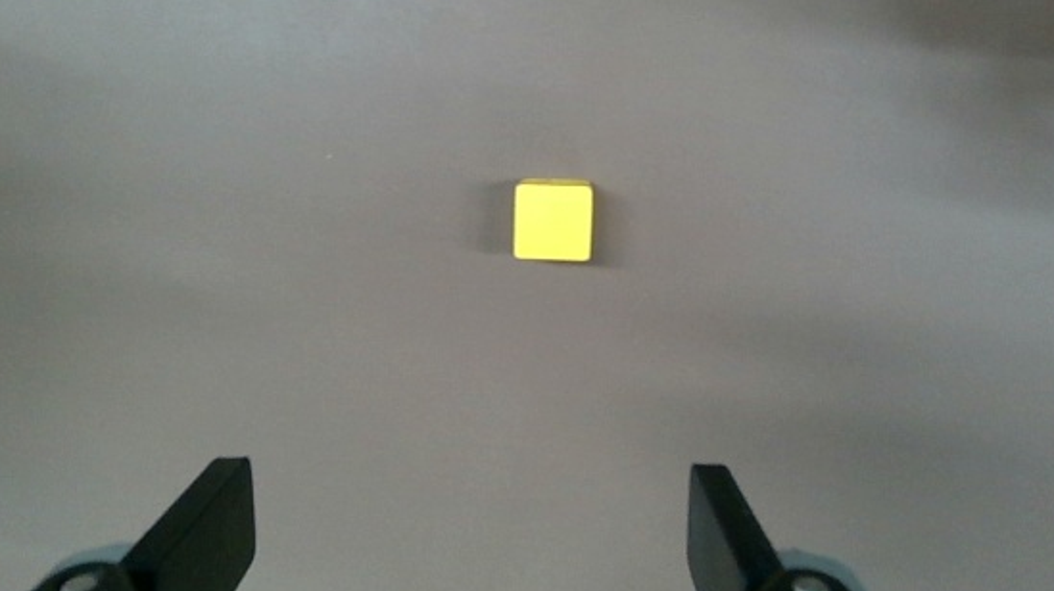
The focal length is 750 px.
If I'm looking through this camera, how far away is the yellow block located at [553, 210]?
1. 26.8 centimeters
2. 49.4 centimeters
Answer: 2
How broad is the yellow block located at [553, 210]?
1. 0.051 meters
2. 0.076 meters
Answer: 1
